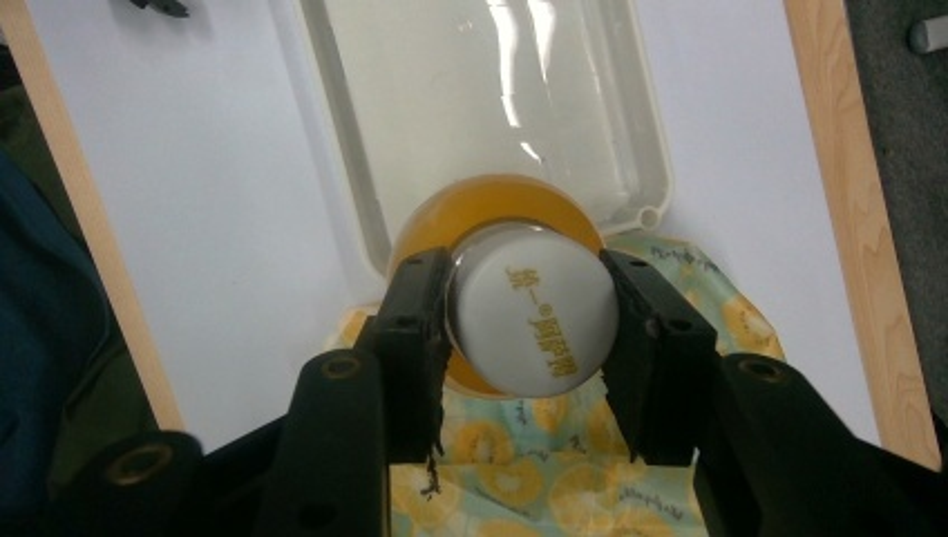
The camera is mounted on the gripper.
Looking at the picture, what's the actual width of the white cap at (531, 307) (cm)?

3.2

